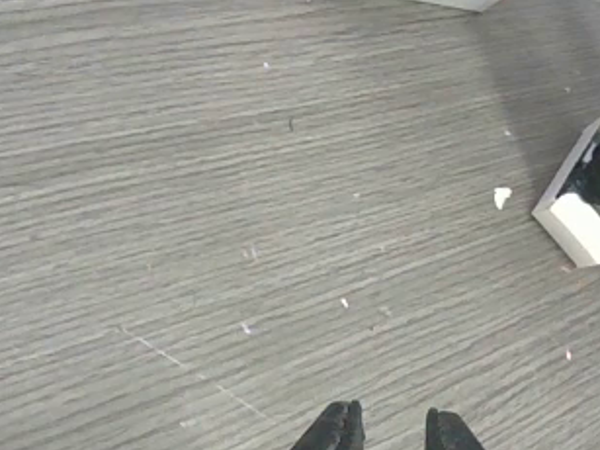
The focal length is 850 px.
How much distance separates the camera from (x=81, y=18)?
0.821 feet

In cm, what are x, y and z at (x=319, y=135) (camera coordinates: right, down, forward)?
(0.7, -2.8, 27.6)

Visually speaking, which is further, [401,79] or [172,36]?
[401,79]

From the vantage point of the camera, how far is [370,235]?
0.273 meters

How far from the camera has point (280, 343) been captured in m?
0.246

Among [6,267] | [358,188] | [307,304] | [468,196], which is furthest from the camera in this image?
[468,196]

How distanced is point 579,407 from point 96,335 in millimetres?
172

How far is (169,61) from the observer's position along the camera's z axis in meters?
0.259

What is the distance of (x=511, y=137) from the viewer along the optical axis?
12.50 inches

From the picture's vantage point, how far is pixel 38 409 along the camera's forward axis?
0.210 metres

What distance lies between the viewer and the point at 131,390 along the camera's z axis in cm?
22.1

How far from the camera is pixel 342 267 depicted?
0.866ft

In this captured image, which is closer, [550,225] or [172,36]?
[172,36]

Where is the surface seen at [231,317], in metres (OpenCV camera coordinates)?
(-0.019, 0.027, 0.241)

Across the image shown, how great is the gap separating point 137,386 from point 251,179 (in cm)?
7.2

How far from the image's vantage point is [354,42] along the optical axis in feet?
0.970

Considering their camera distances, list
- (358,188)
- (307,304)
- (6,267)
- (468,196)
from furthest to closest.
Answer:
(468,196) → (358,188) → (307,304) → (6,267)

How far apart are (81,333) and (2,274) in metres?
0.023

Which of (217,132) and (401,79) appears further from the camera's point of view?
(401,79)

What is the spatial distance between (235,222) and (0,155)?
64mm

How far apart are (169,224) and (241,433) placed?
61 millimetres

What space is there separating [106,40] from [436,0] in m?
0.127

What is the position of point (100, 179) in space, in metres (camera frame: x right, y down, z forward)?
(-0.052, -0.012, 0.237)
